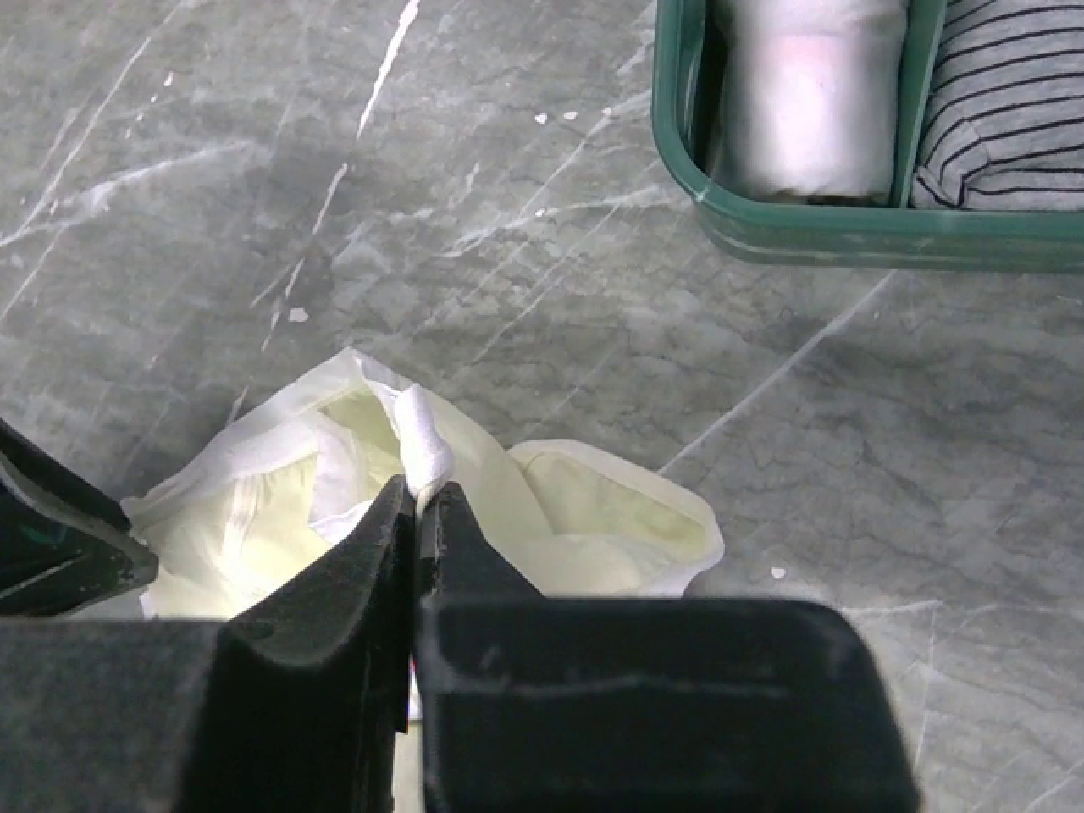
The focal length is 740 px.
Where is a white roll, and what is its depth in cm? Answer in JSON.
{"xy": [812, 83], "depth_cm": 19.3}
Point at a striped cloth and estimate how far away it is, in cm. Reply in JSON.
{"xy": [1030, 102], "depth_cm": 17.4}
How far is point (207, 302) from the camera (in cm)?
31.4
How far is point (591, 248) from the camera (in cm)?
26.3
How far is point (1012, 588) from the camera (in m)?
0.219
